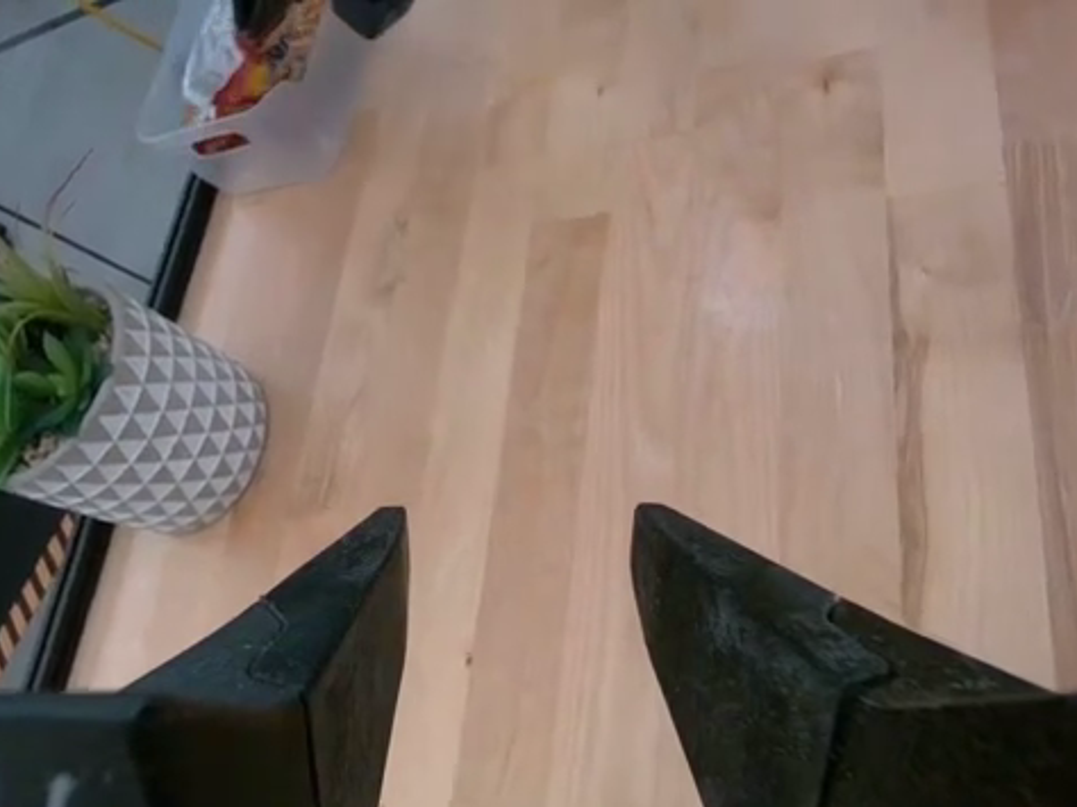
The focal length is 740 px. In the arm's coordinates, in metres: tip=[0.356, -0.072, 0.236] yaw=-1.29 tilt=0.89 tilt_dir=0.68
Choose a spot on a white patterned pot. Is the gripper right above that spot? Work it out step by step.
White patterned pot: at (151, 469)
Where the gripper would land: (731, 689)
Error right in the picture ≈ -0.288 m
Error up in the picture ≈ 0.123 m
Picture right, in the arm's axes = (cos(yaw), sin(yaw)) = (cos(-1.29), sin(-1.29)) = (0.277, -0.961)
Picture up, in the arm's axes = (-sin(yaw), cos(yaw)) = (0.961, 0.277)
Move = error right × picture right + error up × picture up = -0.288 × (0.277, -0.961) + 0.123 × (0.961, 0.277) = (0.038, 0.311) m
New position = tip + move = (0.356, -0.072) + (0.038, 0.311) = (0.394, 0.239) m
Distance to move = √(0.038² + 0.311²) = 0.313 m
Lined up (within 0.02 m)? 0.313 ≥ 0.02, so no
